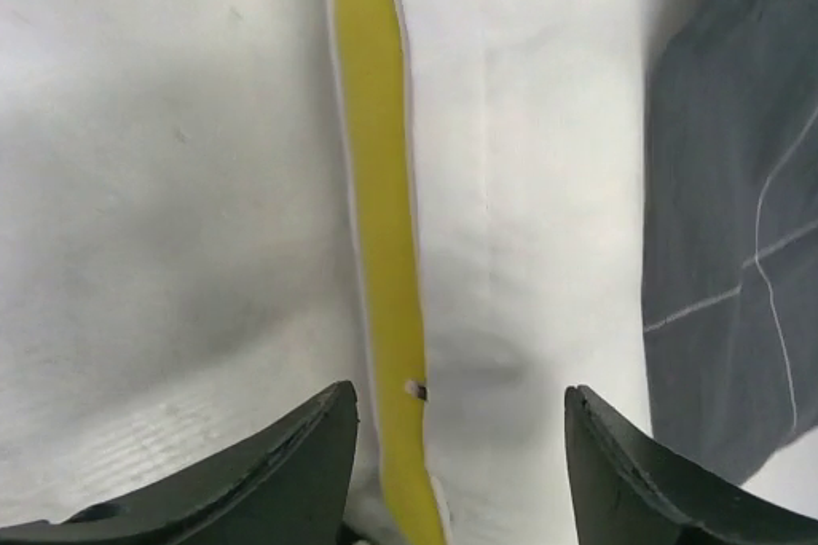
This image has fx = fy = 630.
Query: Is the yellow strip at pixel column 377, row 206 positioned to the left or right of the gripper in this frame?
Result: left
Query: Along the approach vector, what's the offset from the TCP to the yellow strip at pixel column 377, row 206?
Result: About 1.8 inches, forward only.
